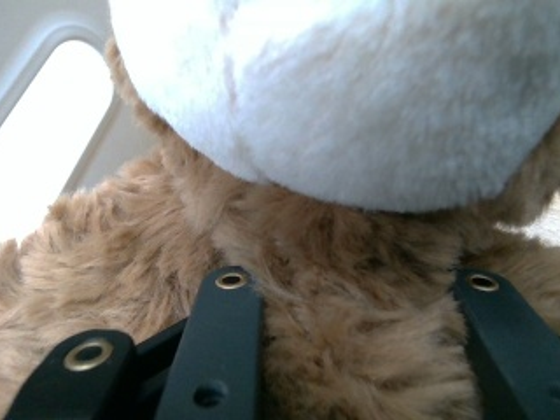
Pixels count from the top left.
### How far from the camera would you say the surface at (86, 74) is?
about 131 millimeters

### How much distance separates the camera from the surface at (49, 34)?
about 116 millimeters

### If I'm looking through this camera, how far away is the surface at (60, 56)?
about 121 millimeters

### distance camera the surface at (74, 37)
about 125 millimeters

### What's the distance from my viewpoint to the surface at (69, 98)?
about 127 millimeters

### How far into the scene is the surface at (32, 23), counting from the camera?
about 110 millimeters

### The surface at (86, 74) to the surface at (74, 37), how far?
about 12 millimeters

